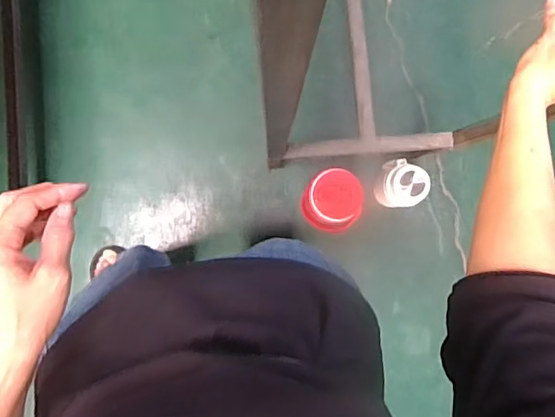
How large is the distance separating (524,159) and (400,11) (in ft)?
3.42

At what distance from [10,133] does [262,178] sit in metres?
0.55

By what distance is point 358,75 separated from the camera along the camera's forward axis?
98.0cm

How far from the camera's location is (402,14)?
1.34m

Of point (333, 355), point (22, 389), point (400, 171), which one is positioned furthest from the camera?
point (400, 171)

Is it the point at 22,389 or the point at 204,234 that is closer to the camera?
the point at 22,389

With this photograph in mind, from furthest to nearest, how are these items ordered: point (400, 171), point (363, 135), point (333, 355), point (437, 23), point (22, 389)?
1. point (437, 23)
2. point (400, 171)
3. point (363, 135)
4. point (333, 355)
5. point (22, 389)

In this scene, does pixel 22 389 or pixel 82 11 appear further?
pixel 82 11

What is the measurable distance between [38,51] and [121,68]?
193 mm

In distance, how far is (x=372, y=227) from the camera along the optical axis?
129.9 cm

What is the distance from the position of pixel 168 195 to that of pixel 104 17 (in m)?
0.47

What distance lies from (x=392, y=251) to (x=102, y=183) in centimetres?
72.9

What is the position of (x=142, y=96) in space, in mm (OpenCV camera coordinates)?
(-323, -279, 1302)

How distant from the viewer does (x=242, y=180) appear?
4.287ft

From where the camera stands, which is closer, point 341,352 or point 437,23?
point 341,352

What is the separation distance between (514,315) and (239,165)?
1018mm

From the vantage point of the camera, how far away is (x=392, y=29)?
130.5cm

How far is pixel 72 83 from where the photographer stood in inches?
51.55

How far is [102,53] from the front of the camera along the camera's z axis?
1303 mm

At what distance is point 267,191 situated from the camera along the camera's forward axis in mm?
1306

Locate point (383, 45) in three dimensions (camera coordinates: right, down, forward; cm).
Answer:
(28.2, -43.2, 132.0)

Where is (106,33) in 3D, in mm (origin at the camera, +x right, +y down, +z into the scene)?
(-412, -434, 1304)

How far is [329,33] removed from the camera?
128.8 centimetres
